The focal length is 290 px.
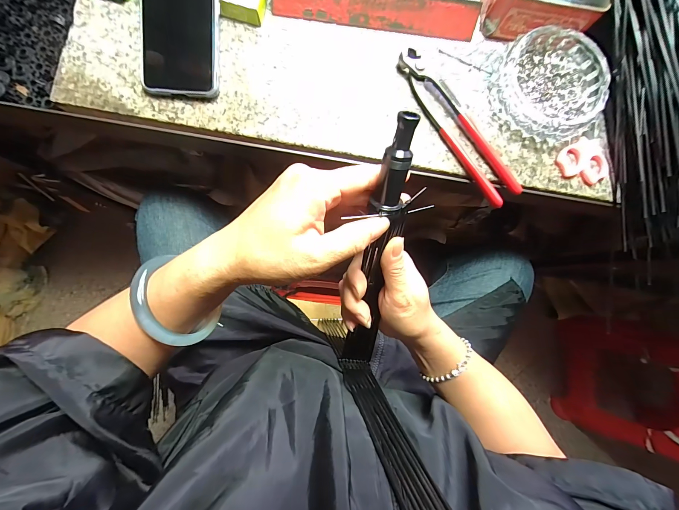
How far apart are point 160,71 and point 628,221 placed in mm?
534

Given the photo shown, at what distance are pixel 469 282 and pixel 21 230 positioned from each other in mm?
1252

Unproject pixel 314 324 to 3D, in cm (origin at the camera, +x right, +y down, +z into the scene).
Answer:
(-4.4, 12.3, 50.9)

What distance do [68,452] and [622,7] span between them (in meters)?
0.615

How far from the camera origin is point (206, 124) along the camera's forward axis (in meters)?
0.300

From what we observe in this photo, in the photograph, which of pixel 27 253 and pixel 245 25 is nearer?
pixel 245 25

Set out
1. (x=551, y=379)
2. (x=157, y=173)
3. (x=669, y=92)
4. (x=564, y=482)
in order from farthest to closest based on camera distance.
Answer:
1. (x=551, y=379)
2. (x=157, y=173)
3. (x=669, y=92)
4. (x=564, y=482)

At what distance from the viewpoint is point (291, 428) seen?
0.200 m

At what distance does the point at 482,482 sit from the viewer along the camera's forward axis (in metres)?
0.182

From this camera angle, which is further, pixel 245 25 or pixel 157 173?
pixel 157 173

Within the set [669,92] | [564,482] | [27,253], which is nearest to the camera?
[564,482]

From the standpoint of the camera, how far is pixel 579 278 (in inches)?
42.45

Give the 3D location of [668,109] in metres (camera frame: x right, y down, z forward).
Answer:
(0.335, -0.148, 0.291)

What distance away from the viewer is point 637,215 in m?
0.320

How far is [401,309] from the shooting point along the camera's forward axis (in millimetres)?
242

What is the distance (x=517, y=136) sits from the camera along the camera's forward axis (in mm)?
334

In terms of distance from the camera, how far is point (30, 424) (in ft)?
0.543

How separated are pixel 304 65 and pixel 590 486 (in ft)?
1.531

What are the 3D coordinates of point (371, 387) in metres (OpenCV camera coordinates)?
(0.034, 0.140, 0.302)

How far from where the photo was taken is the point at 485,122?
334 millimetres

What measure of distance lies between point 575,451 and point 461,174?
1.378 meters

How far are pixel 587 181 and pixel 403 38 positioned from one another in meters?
0.272

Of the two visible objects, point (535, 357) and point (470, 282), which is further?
point (535, 357)
